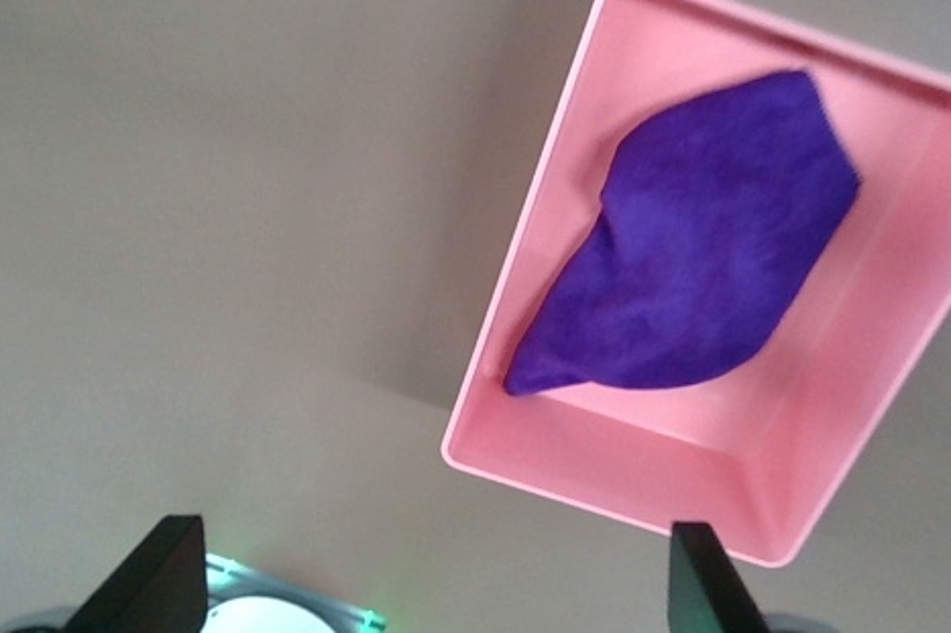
- the pink bin at x=656, y=465 from gripper fingertips: 432 millimetres
